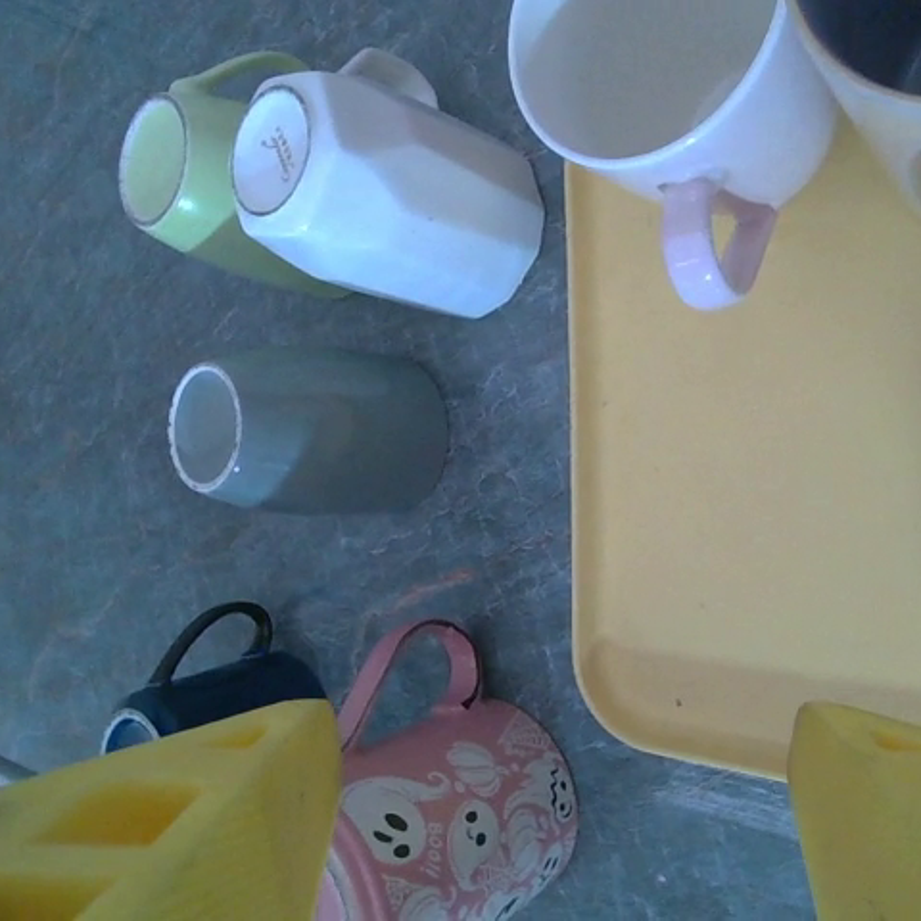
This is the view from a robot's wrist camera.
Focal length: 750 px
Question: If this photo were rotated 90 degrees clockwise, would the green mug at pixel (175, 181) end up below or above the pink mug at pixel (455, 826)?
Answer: Above.

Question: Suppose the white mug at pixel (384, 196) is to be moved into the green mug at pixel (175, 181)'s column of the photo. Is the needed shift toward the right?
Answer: No.

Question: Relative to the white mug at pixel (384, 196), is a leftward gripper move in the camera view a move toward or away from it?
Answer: Toward.

